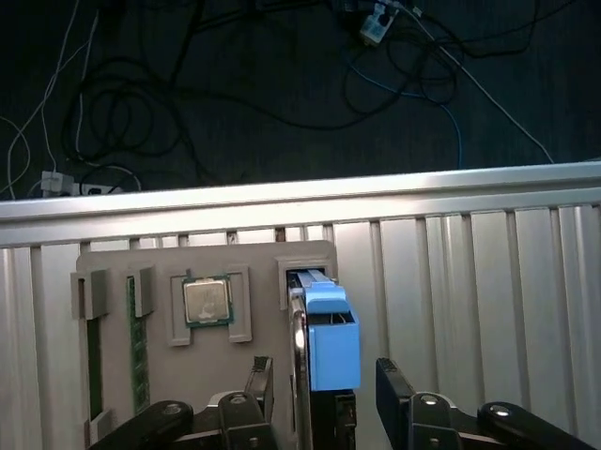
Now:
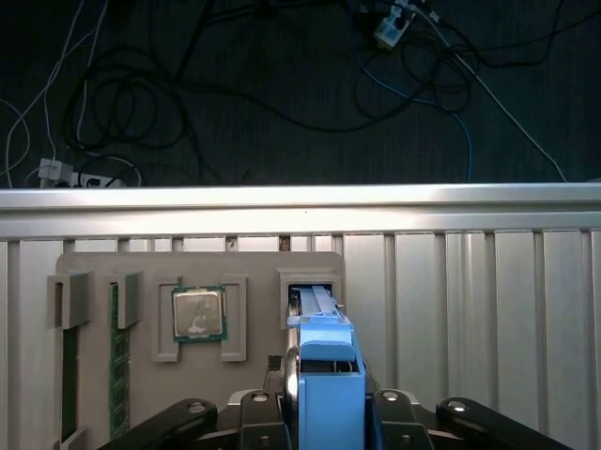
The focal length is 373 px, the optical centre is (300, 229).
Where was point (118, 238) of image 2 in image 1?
[129, 238]
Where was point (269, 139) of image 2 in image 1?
[262, 140]
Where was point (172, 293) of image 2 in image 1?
[182, 284]
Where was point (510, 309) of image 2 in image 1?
[488, 283]
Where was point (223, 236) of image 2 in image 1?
[224, 231]
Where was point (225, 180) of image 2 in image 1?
[223, 182]
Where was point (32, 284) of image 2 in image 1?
[55, 283]
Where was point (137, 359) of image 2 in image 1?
[153, 345]
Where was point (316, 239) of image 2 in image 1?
[309, 229]
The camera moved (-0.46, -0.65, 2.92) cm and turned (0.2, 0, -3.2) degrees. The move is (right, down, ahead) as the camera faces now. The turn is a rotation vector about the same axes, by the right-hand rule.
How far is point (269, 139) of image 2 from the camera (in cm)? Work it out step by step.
In image 1: (262, 140)
Lens distortion: small
With the camera's turn undone = (262, 140) rotated by (-0.2, 0, 3.2) degrees = (267, 139)
Parallax in x = 267 - 269 = -2 px, too small to triangulate
Estimated depth ~ 111.2 cm
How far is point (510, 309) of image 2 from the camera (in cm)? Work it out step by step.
In image 1: (488, 283)
Lens distortion: small
With the camera's turn undone = (488, 283) rotated by (-0.2, 0, 3.2) degrees = (485, 295)
Parallax in x = 485 - 510 = -25 px
Pixels from centre = 485 - 300 = 185 px
Depth = (focal length * move right - pixels from centre * move ahead) / parallax = (373 * (-0.46) - 185 * 2.92) / (-25) = (-171.58 - 540.2) / (-25) = -711.78 / (-25) = 28.5 cm
